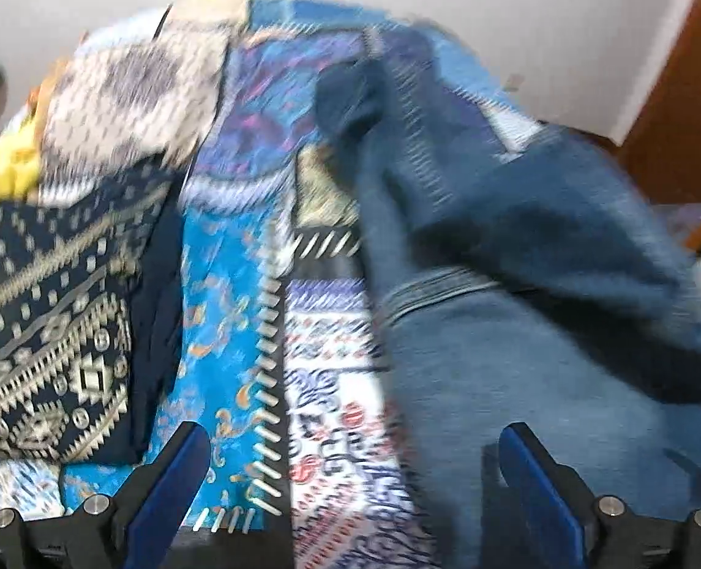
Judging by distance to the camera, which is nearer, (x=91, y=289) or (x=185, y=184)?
(x=91, y=289)

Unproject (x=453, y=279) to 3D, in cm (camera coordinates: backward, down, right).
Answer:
(-16.0, -0.3, 4.5)

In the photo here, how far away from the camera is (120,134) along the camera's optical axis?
1.155 feet

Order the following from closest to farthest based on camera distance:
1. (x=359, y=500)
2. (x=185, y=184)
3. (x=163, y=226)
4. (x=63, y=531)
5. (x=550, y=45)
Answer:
(x=63, y=531) → (x=359, y=500) → (x=163, y=226) → (x=185, y=184) → (x=550, y=45)

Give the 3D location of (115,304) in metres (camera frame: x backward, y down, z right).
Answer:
(-0.221, 0.010, -0.161)

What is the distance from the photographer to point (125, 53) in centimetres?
35.1

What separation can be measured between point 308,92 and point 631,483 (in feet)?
1.464

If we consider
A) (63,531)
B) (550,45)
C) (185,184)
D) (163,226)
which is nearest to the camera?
(63,531)

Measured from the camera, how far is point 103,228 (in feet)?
0.878

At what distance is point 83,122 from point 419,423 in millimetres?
457

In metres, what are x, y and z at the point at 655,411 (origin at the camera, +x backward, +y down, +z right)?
(-0.132, 0.058, 0.151)

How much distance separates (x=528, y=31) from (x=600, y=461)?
174.5 centimetres

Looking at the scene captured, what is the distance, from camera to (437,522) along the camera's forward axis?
0.397 ft

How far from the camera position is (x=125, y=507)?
60 millimetres

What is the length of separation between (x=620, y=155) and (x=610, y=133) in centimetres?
16.0

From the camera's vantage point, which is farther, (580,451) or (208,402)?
(208,402)

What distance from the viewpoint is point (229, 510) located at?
15.1 centimetres

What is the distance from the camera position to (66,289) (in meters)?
0.225

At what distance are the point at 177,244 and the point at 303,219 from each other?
4.21 inches

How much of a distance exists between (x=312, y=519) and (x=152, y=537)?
0.345 ft

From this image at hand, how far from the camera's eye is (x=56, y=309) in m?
0.214

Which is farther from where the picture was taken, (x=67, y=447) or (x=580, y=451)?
(x=67, y=447)

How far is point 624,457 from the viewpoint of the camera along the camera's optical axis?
11.8cm
